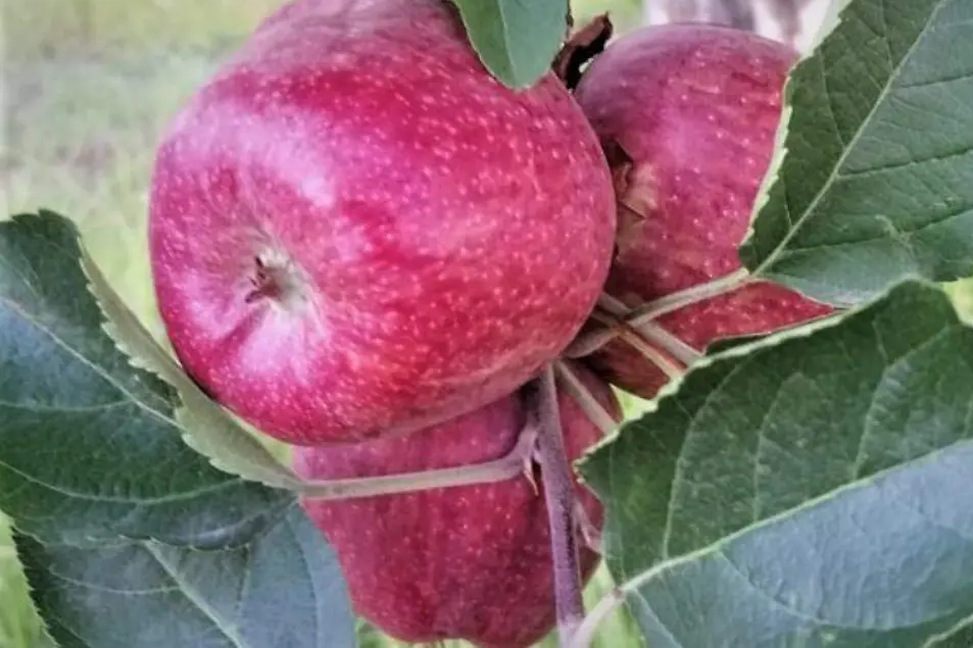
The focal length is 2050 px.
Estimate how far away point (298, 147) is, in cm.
33.3
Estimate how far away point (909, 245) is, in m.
0.358
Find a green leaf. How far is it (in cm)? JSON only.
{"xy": [191, 397], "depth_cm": 34.5}
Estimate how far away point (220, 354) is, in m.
0.357
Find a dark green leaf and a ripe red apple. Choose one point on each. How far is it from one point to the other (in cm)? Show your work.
Dark green leaf: pixel (192, 592), depth ≈ 38.4 cm
Ripe red apple: pixel (374, 219), depth ≈ 33.3 cm
Gap in the image plane ≈ 7.8 cm
Depth gap = 38.4 − 33.3 = 5.1 cm
Straight-line distance = √(gap in the image plane² + depth gap²) = √(7.8² + 5.1²) = 9.3 cm
